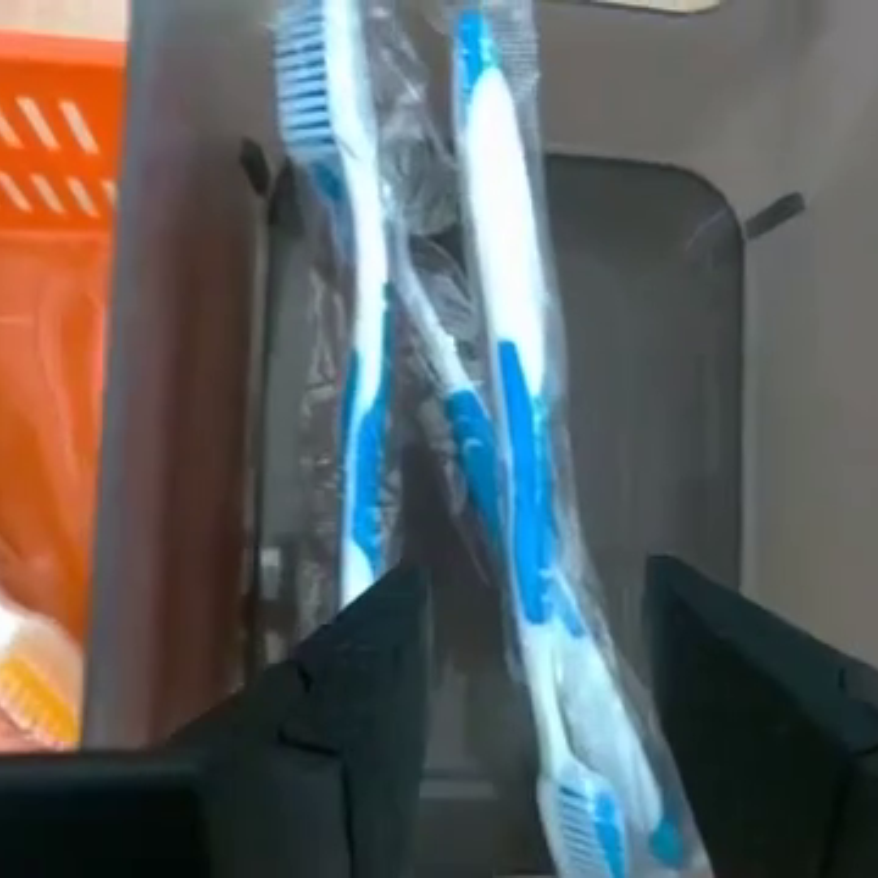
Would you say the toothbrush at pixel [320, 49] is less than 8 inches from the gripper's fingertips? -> yes
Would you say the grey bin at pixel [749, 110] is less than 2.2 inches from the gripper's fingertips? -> no
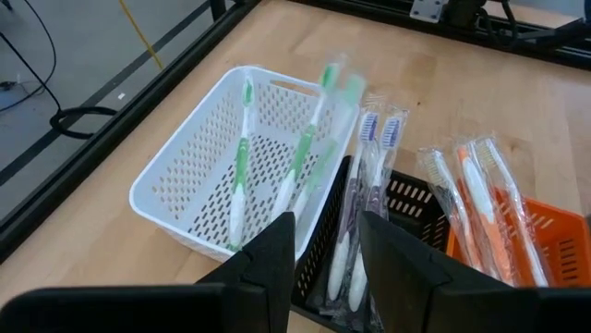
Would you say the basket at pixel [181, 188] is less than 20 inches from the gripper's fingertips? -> yes
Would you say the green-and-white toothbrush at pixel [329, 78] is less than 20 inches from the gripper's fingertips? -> yes
